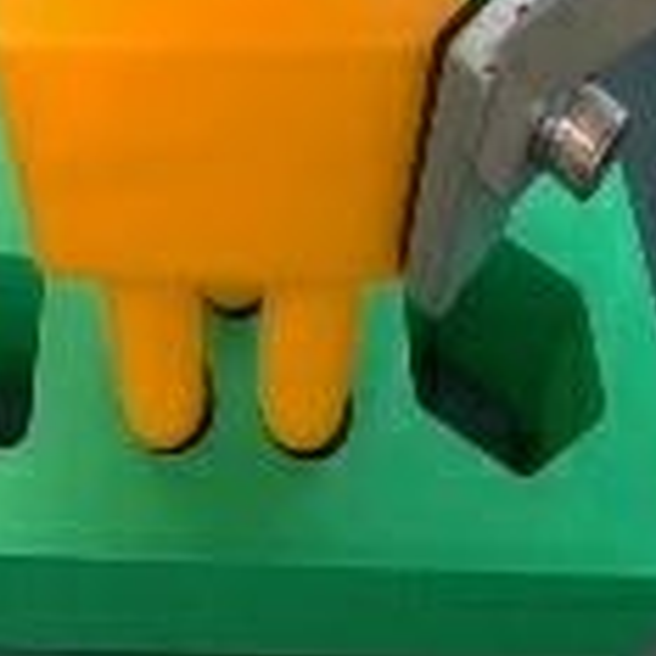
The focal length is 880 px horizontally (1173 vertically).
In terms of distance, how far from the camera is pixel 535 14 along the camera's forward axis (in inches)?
3.77

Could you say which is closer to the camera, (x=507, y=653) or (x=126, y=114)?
(x=126, y=114)

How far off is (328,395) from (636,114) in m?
0.218

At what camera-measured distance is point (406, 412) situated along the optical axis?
0.683 ft

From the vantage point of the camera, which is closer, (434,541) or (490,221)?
(490,221)

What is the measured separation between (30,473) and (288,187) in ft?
0.314

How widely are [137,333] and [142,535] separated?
0.048 metres

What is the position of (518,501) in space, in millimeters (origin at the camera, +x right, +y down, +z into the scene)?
(42, 29, 204)

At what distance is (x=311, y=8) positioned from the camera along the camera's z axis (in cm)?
10.3

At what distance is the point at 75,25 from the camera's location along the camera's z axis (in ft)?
0.328

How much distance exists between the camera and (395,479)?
0.201m

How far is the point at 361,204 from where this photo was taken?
0.121 meters

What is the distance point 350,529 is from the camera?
19.3cm

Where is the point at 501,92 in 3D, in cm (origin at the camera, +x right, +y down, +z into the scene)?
(1.9, -2.0, 10.0)

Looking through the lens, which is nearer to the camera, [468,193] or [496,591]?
[468,193]

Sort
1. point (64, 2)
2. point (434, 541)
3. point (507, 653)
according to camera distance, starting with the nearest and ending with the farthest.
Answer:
point (64, 2), point (434, 541), point (507, 653)

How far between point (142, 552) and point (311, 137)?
0.095m

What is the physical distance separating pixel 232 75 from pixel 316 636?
139 mm

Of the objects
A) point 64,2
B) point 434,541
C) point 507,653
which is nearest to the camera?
point 64,2

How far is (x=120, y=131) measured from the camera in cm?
11.0

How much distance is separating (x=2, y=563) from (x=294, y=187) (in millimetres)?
102

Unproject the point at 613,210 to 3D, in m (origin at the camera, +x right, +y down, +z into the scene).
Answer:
(0.078, -0.025, 0.247)

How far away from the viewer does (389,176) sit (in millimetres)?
117
